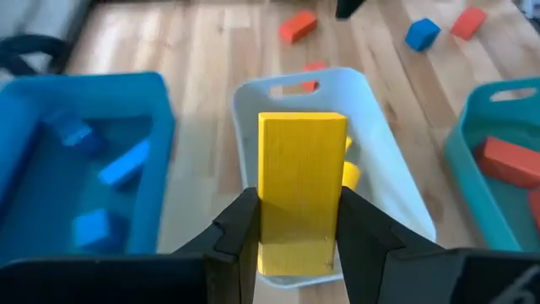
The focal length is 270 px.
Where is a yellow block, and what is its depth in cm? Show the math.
Position in the image: (300, 136)
Opposite edges: (258, 193), (339, 195)
Apparent span = √((339 − 258)² + (195 − 193)²) = 81 px
True span ≈ 2.7 cm
Distance from the camera = focal length × true span / apparent span = 270 × 2.7 / 81 = 9.0 cm
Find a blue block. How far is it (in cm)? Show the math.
Position in the image: (424, 30)
Opposite edges: (410, 27), (432, 42)
Apparent span = √((432 − 410)² + (42 − 27)²) = 27 px
True span ≈ 4.1 cm
Distance from the camera = focal length × true span / apparent span = 270 × 4.1 / 27 = 41.0 cm
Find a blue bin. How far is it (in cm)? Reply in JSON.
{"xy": [53, 190], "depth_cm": 31.2}
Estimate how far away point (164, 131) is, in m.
0.31
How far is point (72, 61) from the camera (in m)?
0.42
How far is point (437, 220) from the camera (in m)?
0.28
